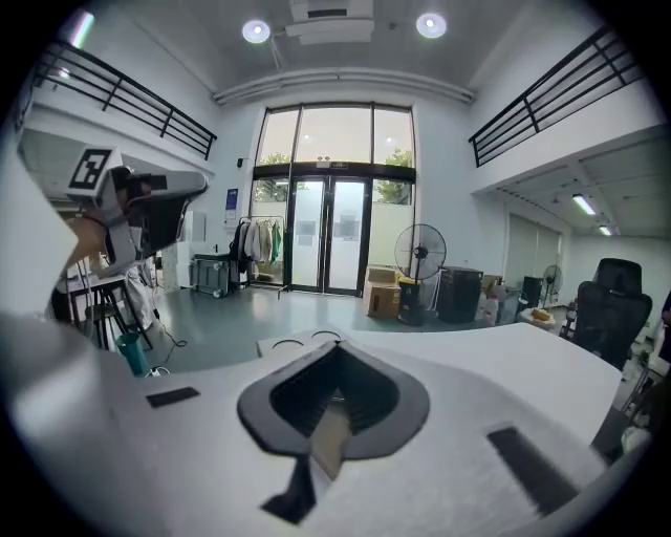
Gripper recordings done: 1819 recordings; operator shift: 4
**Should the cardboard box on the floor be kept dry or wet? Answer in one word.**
Dry

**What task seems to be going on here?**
Using hand-held grippers at a white table

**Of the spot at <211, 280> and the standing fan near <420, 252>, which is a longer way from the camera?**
The spot at <211, 280>.

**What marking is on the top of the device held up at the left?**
A black and white square marker

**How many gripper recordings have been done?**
1819 gripper recordings have been done.

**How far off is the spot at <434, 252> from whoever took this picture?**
~2.07m.

